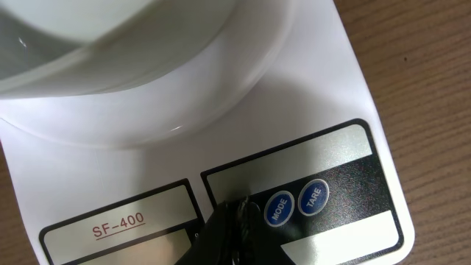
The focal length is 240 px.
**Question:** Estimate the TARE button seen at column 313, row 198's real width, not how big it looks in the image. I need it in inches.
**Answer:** roughly 0.4 inches

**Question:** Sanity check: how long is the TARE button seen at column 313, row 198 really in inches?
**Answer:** roughly 0.6 inches

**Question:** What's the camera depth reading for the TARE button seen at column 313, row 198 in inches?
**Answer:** roughly 3.7 inches

